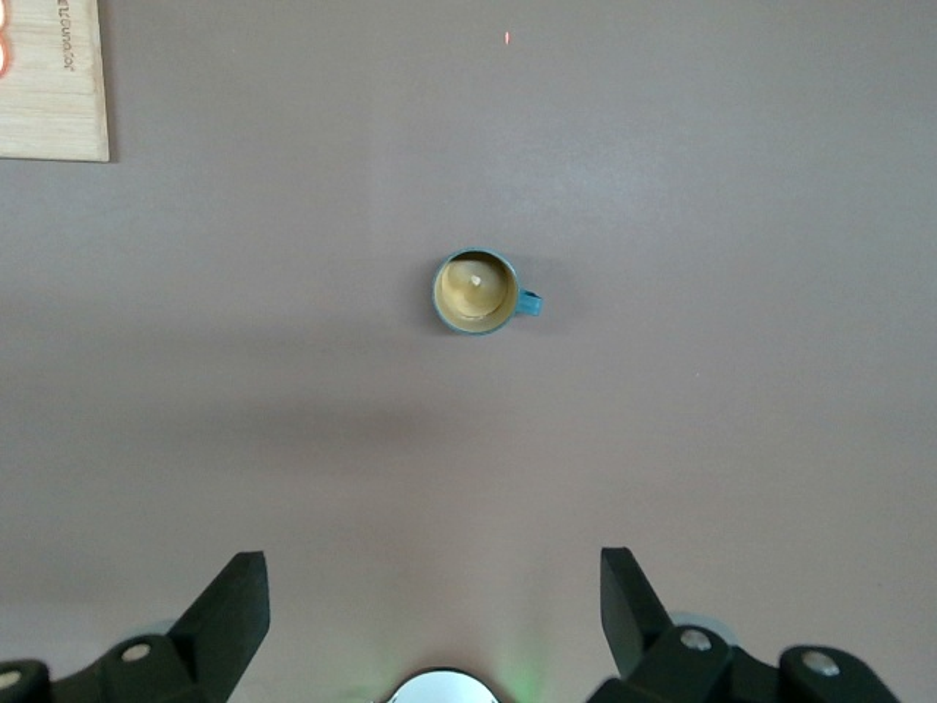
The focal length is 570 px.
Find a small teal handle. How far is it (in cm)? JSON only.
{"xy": [529, 300], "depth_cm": 61.5}
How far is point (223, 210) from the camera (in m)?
0.613
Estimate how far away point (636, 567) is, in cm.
13.6
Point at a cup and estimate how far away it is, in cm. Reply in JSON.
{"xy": [479, 293], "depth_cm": 62.2}
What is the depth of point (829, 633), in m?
0.703
